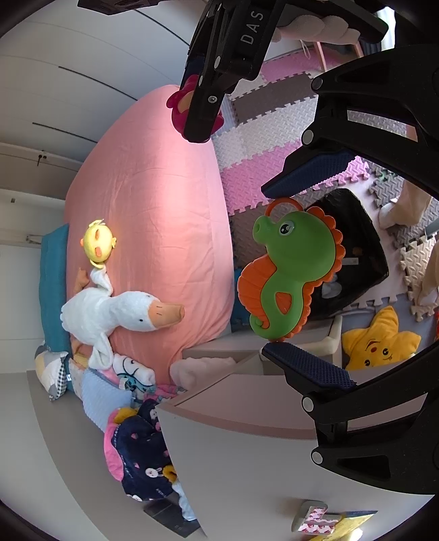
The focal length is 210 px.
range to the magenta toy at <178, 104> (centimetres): 11.2
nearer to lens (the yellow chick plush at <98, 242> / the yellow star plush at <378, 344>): yellow star plush
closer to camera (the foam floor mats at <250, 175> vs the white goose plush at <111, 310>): white goose plush
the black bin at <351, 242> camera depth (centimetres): 67.2
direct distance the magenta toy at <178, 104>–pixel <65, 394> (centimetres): 185.8
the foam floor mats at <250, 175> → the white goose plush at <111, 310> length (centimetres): 89.2
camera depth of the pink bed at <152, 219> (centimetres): 72.3
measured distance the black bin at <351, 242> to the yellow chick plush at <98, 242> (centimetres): 105.2
